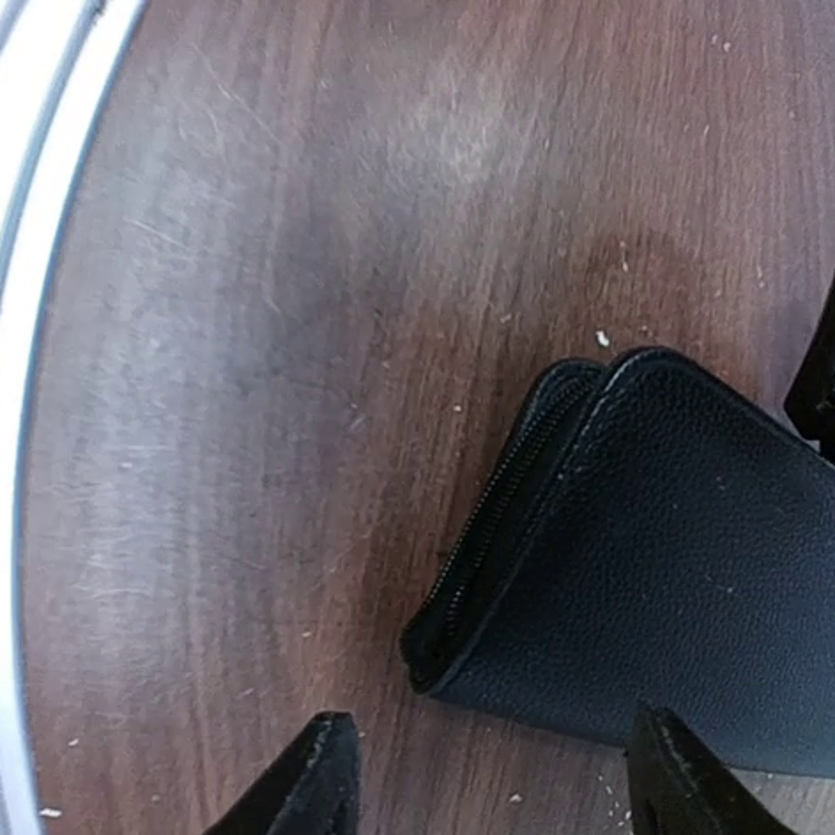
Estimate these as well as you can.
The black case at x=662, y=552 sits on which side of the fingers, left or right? From what I can see, right.
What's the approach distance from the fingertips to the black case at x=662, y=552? 2.2 inches more.
